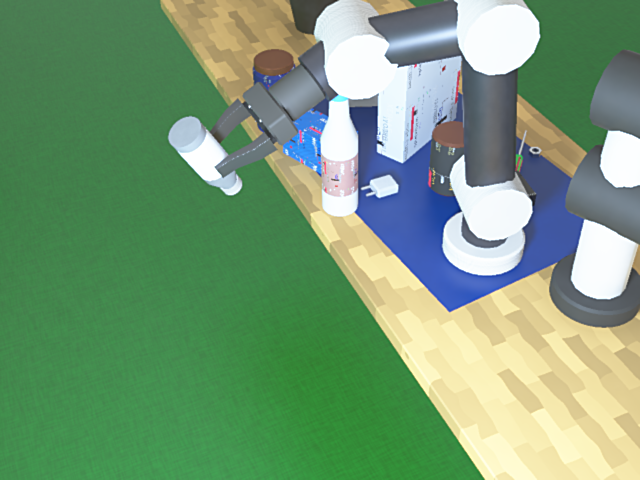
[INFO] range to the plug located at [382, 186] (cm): 147
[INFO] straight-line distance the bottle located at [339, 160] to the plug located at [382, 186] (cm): 13
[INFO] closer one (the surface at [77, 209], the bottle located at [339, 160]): bottle located at [339, 160]
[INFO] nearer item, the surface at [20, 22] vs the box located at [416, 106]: box located at [416, 106]
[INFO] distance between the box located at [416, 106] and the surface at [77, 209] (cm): 129
